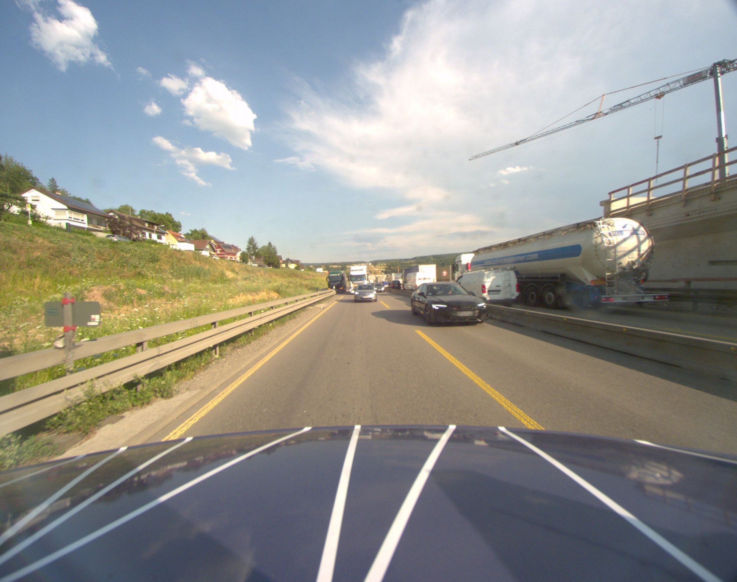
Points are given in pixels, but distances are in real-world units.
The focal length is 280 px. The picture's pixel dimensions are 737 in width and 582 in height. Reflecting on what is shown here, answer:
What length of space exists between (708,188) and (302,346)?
18624 millimetres

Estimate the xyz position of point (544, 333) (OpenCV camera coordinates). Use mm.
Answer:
(4723, 1139, 7759)

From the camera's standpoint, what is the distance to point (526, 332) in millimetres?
8517

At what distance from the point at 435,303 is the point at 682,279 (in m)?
14.9

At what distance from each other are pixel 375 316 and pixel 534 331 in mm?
6716

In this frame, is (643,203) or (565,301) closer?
(565,301)

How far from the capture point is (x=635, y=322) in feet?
32.6

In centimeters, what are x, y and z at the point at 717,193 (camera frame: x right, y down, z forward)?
(1506, -421, 1261)

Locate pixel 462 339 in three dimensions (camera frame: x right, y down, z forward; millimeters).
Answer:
(2531, 1327, 7728)

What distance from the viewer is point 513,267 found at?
16319mm

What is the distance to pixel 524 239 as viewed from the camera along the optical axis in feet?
50.5

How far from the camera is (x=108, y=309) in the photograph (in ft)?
40.9

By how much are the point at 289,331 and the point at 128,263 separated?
27.3 m

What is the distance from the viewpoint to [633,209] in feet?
58.4

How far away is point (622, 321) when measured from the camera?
1022 cm

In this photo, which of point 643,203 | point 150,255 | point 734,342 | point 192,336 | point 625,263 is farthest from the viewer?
point 150,255

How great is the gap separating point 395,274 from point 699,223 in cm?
5971

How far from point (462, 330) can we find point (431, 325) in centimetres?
133

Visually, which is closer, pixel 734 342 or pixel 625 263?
pixel 734 342

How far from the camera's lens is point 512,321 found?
9363 mm

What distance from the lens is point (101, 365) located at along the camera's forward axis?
3.17 metres

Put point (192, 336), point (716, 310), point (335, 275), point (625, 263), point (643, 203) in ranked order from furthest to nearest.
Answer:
point (335, 275) > point (643, 203) > point (716, 310) > point (625, 263) > point (192, 336)

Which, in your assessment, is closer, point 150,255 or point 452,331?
point 452,331
